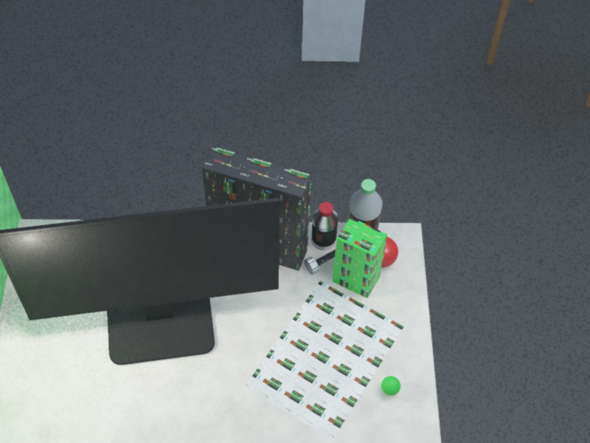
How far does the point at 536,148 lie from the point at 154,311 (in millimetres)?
1673

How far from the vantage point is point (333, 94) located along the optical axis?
320.2cm

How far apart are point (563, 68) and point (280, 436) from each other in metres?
2.04

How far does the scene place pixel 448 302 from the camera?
2738mm

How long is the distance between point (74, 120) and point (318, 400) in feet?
5.43

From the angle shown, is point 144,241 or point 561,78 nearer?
point 144,241

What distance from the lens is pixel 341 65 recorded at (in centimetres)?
328.1

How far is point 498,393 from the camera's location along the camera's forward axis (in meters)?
2.57

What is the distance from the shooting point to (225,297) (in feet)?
6.49

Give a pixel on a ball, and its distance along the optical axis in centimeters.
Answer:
[391, 385], 182.7 centimeters

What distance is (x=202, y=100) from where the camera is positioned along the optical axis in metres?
3.17

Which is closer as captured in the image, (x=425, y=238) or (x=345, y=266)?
(x=345, y=266)

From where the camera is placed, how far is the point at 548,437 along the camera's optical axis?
2503 mm

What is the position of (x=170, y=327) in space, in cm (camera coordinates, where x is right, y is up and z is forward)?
(-26.2, -22.3, 192.4)

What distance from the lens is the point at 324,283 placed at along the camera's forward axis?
200.1 centimetres

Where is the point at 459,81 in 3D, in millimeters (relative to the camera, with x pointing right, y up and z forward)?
(583, 497, 3246)

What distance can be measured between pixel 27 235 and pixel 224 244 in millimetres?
356

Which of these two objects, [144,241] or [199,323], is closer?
[144,241]
